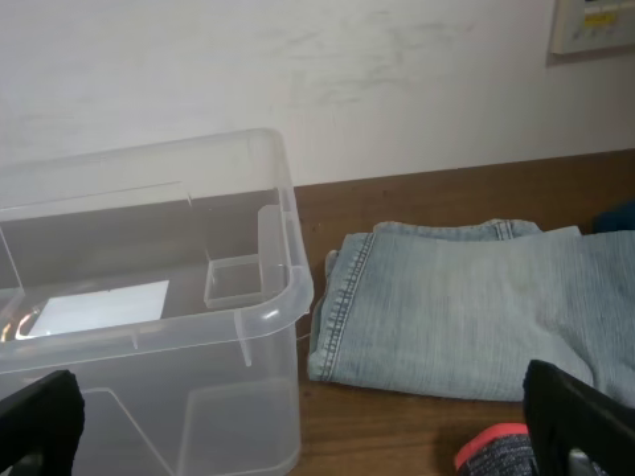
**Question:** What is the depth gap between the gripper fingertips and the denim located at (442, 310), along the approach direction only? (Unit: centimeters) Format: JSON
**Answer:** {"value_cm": 18.7}

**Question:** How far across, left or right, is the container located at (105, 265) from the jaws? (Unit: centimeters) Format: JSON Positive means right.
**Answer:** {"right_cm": -19.8}

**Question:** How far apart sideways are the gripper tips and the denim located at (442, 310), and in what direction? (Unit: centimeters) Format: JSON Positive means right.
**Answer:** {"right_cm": 11.2}

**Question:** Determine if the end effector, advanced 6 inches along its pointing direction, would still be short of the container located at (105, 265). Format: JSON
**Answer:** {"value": true}

